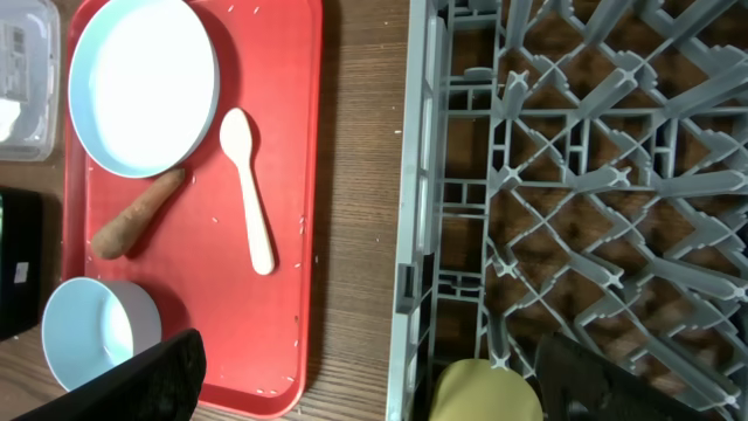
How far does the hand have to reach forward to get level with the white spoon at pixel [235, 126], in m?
The white spoon at pixel [235, 126]: 0.284m.

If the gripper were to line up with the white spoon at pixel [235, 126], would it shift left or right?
The white spoon at pixel [235, 126]? left.

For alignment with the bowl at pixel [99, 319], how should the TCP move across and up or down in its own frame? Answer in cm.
The gripper should go 29.9cm left and 21.0cm down.

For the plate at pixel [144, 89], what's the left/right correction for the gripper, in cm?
Maybe 23.8cm left.

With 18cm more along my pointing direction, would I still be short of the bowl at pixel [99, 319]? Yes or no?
yes

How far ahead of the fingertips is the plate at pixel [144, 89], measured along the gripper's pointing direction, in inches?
Something like 13.2in.

